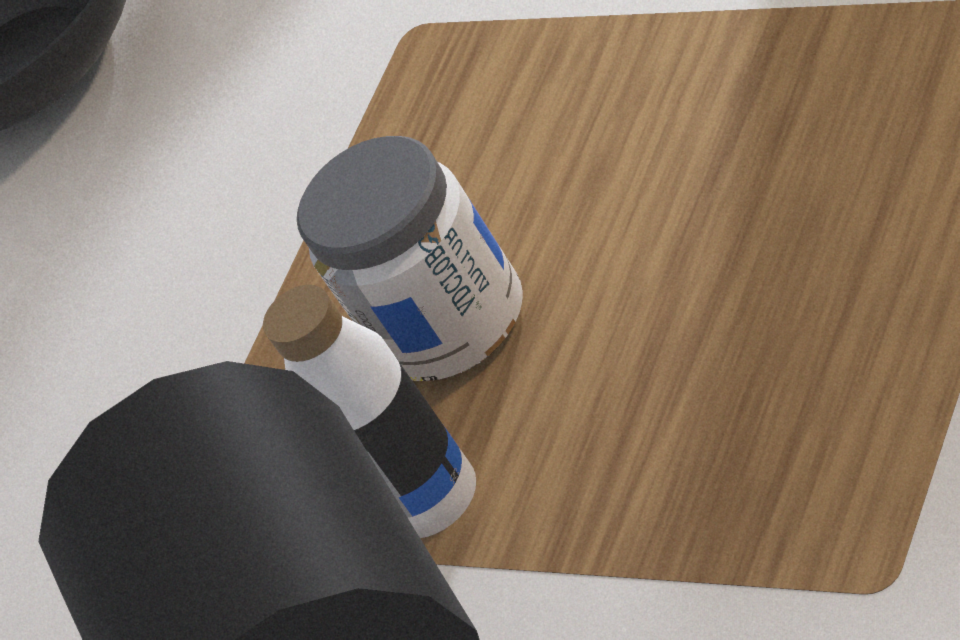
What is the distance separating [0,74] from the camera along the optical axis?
1.663 metres

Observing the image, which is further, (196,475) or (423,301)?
(423,301)

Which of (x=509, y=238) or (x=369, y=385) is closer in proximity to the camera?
(x=369, y=385)

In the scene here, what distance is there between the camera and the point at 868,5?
1.408m

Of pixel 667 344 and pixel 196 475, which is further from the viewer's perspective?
pixel 667 344

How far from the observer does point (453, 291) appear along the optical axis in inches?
52.36

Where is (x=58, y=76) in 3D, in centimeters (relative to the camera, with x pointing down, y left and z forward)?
(-12.6, 21.8, 157.6)

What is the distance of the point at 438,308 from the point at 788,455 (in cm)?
17.5

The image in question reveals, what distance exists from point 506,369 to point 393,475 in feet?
0.324

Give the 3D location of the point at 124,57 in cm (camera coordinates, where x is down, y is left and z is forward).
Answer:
(-14.0, 19.0, 163.2)

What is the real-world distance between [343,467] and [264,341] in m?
0.555

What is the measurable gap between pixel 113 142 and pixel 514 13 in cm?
22.8

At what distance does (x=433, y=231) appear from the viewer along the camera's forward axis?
131.5 centimetres

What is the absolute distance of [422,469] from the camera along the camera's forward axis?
128.6cm

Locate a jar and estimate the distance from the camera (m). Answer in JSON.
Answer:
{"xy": [409, 256], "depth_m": 1.312}

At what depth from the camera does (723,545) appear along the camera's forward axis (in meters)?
1.238

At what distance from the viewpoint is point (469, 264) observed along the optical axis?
1.332 m

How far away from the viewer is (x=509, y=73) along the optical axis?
4.876ft
